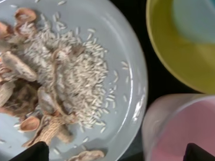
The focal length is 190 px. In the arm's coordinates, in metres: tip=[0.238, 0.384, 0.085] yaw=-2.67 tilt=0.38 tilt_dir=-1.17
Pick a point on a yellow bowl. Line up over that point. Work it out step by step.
Yellow bowl: pixel (206, 65)
Going straight down, the gripper lands at: (112, 114)
Gap right in the image ≈ 0.087 m
Gap up in the image ≈ 0.047 m
Image right, in the arm's axes = (cos(yaw), sin(yaw)) = (cos(-2.67), sin(-2.67)) = (-0.891, -0.454)
Image up, in the arm's axes = (-sin(yaw), cos(yaw)) = (0.454, -0.891)
Move = gap right × image right + gap up × image up = 0.087 × (-0.891, -0.454) + 0.047 × (0.454, -0.891) = (-0.056, -0.081) m
Goal = tip + move = (0.238, 0.384) + (-0.056, -0.081) = (0.182, 0.303) m
Distance to move = √((-0.056)² + (-0.081)²) = 0.098 m
Lined up before moving (within 0.02 m)? 0.098 ≥ 0.02, so no
